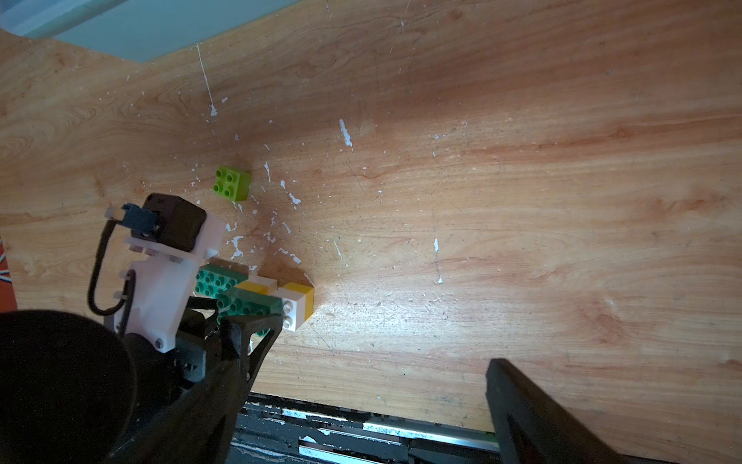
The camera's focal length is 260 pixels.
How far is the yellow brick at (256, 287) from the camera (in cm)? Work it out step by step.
Physical size ≈ 3.4 cm
Opposite edges: (238, 283), (268, 291)
Apparent size = sqrt((268 - 238)^2 + (291 - 283)^2) = 31 px
Depth = focal length * physical size / apparent size = 260 * 3.4 / 31 = 28.5 cm
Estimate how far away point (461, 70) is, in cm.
22.8
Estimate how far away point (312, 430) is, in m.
0.332
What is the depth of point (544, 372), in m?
0.237
